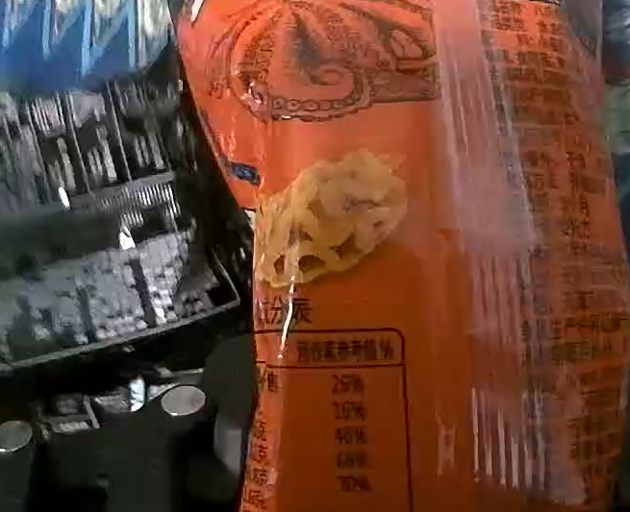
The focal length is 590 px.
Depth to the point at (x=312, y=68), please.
8.0 centimeters
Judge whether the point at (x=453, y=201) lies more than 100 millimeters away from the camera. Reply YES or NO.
NO
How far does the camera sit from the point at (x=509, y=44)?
7.9 centimeters
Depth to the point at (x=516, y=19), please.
8.0 centimeters
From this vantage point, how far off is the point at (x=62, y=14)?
18.5 centimeters
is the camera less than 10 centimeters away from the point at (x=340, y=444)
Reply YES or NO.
YES
